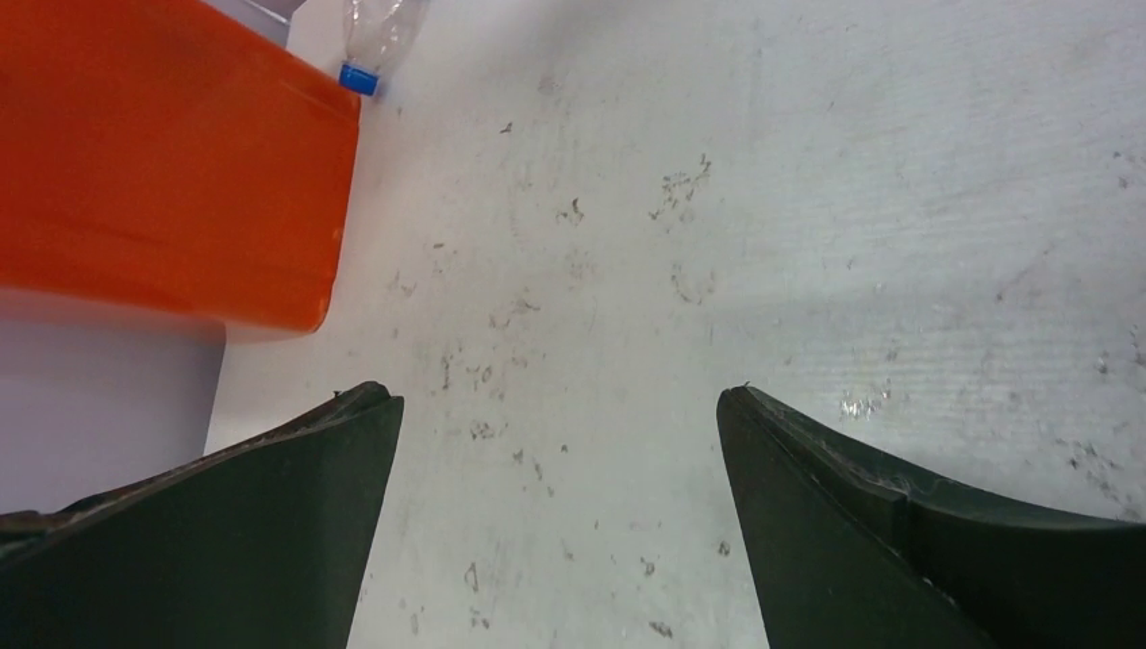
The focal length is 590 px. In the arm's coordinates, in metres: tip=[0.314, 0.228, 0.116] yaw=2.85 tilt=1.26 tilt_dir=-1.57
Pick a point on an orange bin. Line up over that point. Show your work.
Orange bin: at (180, 134)
Going straight down, the gripper lands at: (755, 428)
Error right in the picture ≈ -0.349 m
Error up in the picture ≈ 0.221 m
Picture right, in the arm's axes = (cos(yaw), sin(yaw)) = (cos(2.85), sin(2.85)) = (-0.958, 0.287)
Picture up, in the arm's axes = (-sin(yaw), cos(yaw)) = (-0.287, -0.958)
Move = error right * picture right + error up * picture up = -0.349 * (-0.958, 0.287) + 0.221 * (-0.287, -0.958) = (0.271, -0.312) m
Goal = tip + move = (0.314, 0.228) + (0.271, -0.312) = (0.585, -0.084) m
Distance to move = sqrt(0.271^2 + (-0.312)^2) = 0.413 m
Lined up before the move (within 0.02 m)? 0.413 >= 0.02, so no
